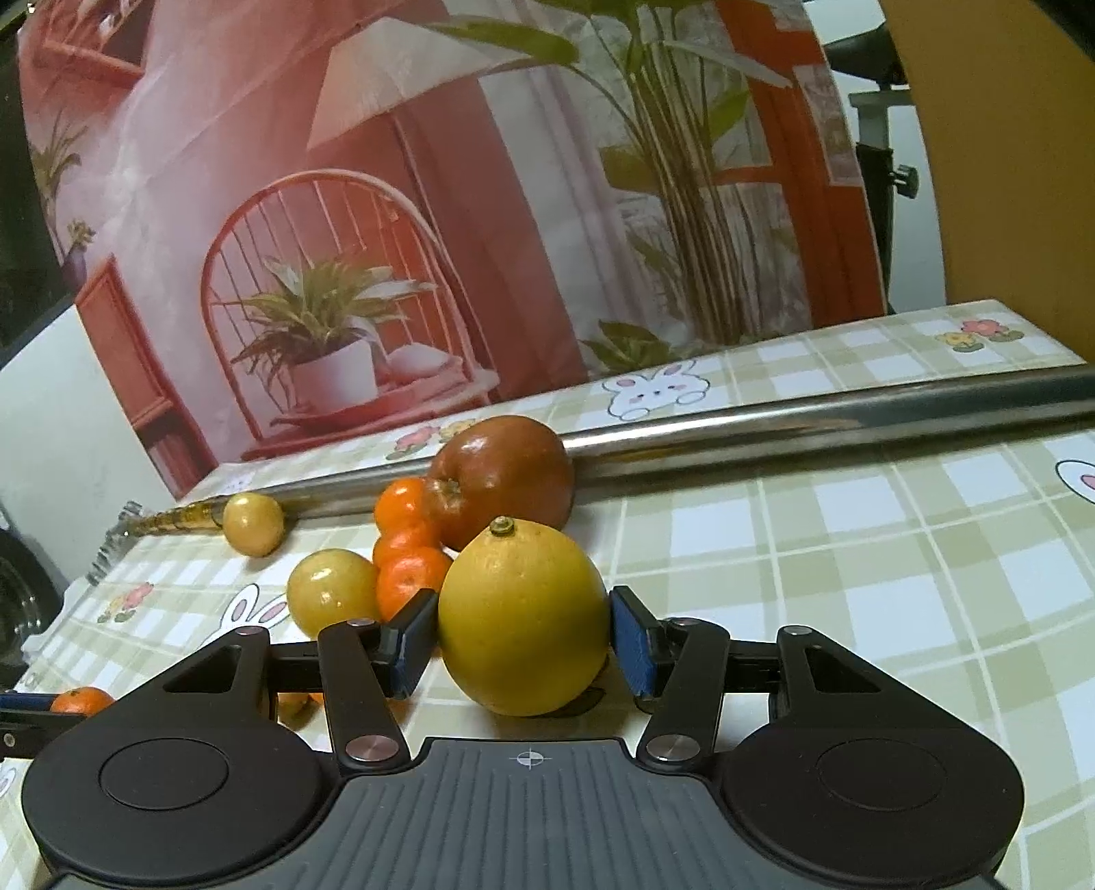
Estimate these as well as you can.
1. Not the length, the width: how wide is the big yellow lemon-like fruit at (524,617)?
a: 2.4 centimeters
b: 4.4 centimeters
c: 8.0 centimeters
b
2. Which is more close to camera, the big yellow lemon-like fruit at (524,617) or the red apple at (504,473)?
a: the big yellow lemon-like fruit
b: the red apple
a
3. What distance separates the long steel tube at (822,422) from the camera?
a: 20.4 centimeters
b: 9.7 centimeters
a
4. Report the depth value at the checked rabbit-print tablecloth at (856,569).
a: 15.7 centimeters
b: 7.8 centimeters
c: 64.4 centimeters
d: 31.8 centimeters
a
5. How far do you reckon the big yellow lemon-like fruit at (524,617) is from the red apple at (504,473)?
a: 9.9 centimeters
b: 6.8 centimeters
a
